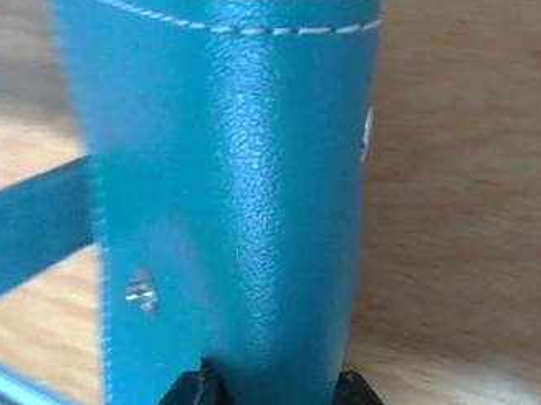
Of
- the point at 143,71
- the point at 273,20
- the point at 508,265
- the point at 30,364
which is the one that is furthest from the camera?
the point at 30,364

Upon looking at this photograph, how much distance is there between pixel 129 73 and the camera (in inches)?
3.49

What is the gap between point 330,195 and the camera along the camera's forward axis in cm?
7.1

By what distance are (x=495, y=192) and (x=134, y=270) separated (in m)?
0.062

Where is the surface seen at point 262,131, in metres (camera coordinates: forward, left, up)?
(0.068, 0.001, 0.007)

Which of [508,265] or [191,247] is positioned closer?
[191,247]

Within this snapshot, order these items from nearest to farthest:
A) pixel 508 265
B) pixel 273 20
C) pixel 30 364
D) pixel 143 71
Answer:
1. pixel 273 20
2. pixel 143 71
3. pixel 508 265
4. pixel 30 364

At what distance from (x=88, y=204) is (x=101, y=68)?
33 mm

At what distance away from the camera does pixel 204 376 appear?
0.088m

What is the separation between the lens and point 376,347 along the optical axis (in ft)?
0.421

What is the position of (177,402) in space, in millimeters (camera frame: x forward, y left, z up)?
(81, 11, -25)

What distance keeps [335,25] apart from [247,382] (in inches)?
1.76

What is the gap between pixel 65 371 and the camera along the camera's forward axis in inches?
7.19

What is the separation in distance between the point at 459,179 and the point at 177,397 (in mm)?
60

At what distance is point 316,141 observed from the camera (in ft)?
0.221

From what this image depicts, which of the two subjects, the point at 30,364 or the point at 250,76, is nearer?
the point at 250,76

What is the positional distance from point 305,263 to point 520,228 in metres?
0.052

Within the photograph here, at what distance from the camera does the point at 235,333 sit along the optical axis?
0.263ft

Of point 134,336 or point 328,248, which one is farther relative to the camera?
point 134,336

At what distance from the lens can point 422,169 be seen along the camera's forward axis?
11.5 centimetres

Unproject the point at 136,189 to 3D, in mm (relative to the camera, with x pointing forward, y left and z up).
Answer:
(99, 20, 2)

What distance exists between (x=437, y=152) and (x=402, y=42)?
0.020 m

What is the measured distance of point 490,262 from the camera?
0.368ft
